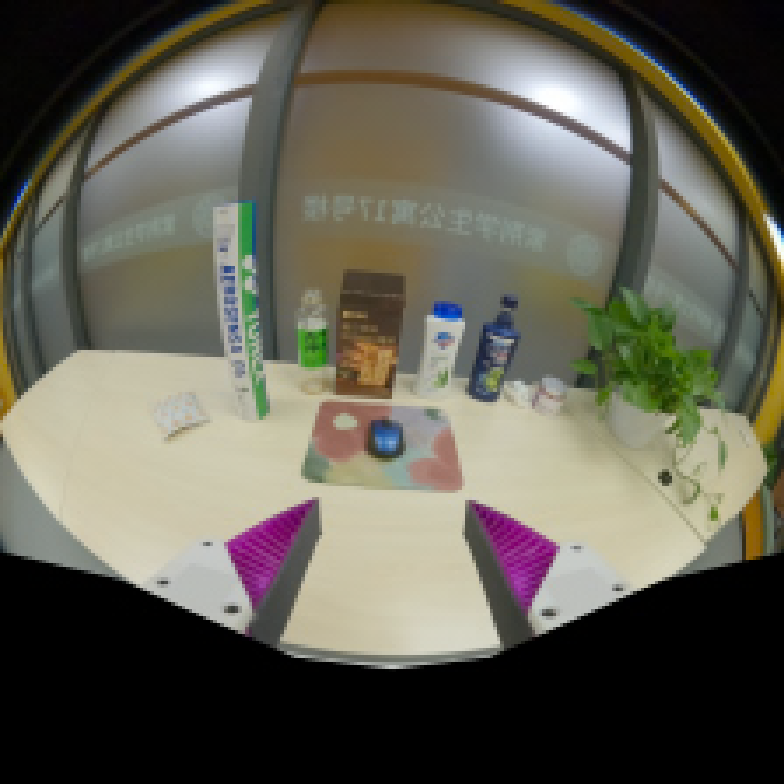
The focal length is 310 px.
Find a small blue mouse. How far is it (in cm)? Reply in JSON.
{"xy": [386, 435], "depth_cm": 49.2}
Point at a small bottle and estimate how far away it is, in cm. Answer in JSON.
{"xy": [498, 337], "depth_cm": 58.0}
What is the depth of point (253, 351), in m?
0.467
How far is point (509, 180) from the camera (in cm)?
54.7
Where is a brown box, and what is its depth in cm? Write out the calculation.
Pixel: (372, 306)
Edges: (339, 331), (398, 337)
Apparent size = √((398 − 339)² + (337 − 331)²) = 59 px
Real size ≈ 10.9 cm
Distance = focal length × real size ÷ apparent size = 310 × 10.9 ÷ 59 = 57.3 cm
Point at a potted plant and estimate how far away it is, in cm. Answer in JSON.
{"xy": [642, 365], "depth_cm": 48.2}
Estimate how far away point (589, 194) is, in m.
0.531
